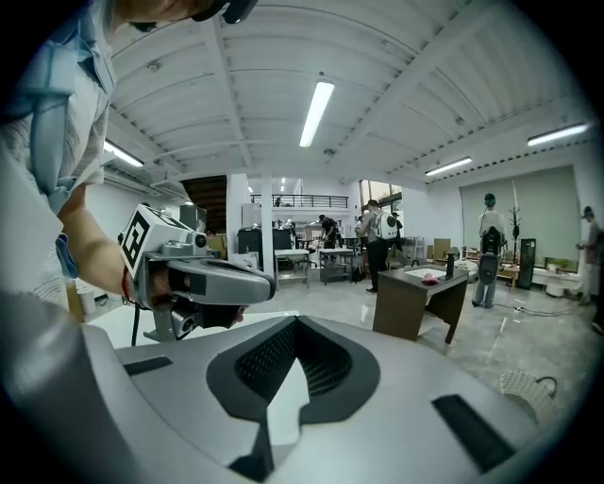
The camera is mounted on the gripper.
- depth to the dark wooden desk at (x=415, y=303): 73.5 centimetres
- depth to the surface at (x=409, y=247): 436.2 centimetres
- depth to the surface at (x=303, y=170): 314.8 centimetres
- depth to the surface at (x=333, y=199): 533.4 centimetres
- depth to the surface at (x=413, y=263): 230.3 centimetres
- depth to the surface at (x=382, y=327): 102.4 centimetres
